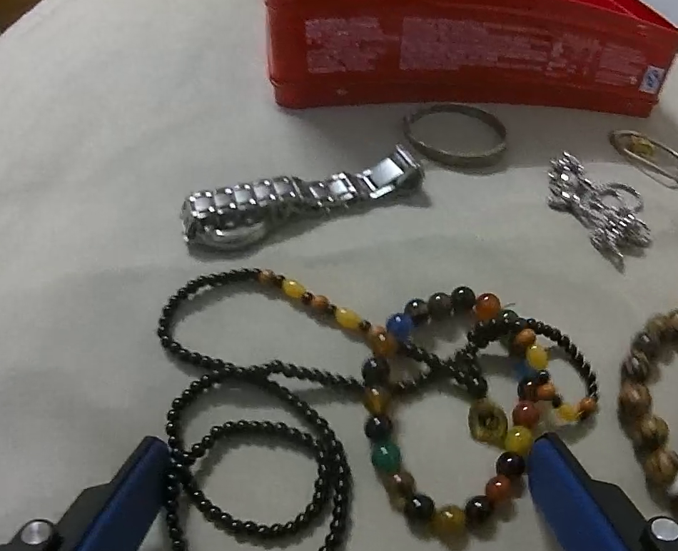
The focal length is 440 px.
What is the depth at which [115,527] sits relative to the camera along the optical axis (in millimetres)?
71

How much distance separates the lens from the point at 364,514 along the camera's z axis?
97 mm

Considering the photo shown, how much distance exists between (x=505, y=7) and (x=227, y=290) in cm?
17.8

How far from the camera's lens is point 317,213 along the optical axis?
158 mm

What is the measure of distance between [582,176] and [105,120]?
24.5 centimetres

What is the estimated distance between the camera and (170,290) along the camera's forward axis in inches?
5.42

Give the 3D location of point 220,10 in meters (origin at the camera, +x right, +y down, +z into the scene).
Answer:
(-0.099, -0.224, 0.309)

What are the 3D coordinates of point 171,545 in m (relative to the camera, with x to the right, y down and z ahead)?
(-0.043, 0.067, 0.089)

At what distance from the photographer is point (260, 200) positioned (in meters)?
0.149

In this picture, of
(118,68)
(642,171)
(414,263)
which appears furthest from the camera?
(118,68)

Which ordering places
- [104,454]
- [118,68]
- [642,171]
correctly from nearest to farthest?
1. [104,454]
2. [642,171]
3. [118,68]

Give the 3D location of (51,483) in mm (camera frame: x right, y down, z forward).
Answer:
(-85, 59, 97)

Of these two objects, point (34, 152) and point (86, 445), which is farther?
point (34, 152)

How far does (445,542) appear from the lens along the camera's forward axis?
0.299 ft

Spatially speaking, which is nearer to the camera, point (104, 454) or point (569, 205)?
point (104, 454)

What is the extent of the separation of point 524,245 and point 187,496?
138mm

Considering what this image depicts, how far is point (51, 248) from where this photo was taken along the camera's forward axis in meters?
0.152

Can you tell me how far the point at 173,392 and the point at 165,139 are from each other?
13.0 cm

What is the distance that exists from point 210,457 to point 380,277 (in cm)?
7.6

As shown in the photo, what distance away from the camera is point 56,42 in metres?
0.315

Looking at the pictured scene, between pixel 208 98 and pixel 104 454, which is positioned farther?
pixel 208 98

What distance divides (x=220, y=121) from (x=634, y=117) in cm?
24.8

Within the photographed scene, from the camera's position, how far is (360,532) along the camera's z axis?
0.094 metres
